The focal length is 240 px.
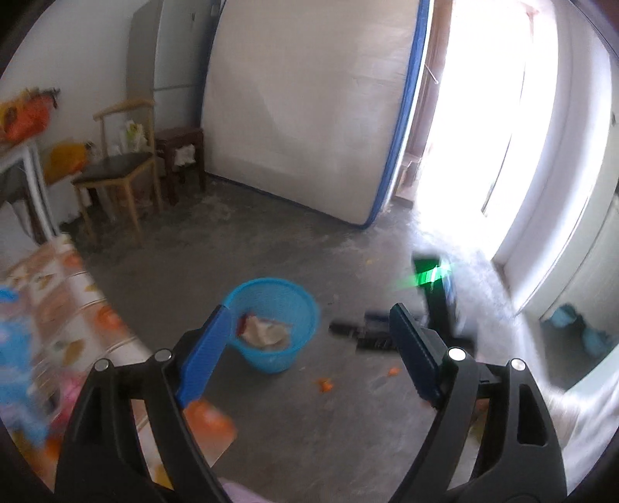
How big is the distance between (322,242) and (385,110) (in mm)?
755

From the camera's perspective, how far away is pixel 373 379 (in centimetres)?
65.1

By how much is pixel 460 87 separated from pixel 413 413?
251.6 centimetres

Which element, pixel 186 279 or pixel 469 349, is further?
pixel 186 279

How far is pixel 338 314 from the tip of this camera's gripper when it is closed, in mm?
762

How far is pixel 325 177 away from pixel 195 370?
1.307 meters

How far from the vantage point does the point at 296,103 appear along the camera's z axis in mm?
1176

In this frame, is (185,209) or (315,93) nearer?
(315,93)

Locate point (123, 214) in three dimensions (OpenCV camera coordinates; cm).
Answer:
(-120.8, -19.9, 116.7)

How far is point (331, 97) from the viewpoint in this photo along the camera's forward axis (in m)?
1.085

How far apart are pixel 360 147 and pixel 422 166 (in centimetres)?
127.7

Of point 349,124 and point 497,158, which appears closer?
point 349,124

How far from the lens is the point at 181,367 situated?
72 mm

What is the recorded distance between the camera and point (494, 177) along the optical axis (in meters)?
1.793

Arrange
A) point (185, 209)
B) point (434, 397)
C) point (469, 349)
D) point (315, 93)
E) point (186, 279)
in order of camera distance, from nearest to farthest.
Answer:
1. point (434, 397)
2. point (469, 349)
3. point (186, 279)
4. point (315, 93)
5. point (185, 209)

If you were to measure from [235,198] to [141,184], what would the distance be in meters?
0.653

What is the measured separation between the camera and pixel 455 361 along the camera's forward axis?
0.070 m

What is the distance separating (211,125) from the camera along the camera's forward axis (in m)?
1.500

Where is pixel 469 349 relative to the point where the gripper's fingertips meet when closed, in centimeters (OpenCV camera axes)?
(14.6, 6.0, 3.7)

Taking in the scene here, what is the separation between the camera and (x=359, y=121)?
108.8cm

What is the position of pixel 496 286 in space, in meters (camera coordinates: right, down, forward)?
(1.106, 0.240, 1.085)

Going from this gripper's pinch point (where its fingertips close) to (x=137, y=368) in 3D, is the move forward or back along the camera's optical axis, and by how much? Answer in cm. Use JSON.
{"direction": "back", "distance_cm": 6.7}

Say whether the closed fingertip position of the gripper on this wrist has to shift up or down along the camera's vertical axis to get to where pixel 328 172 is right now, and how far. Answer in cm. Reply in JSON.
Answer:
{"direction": "up", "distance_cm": 44.4}

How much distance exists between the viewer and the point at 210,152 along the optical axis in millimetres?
1608

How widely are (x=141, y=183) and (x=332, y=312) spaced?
53.90 inches

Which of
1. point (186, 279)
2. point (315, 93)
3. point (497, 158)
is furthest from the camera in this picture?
point (497, 158)

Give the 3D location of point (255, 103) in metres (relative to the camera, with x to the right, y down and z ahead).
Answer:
(-0.357, -0.898, 1.280)
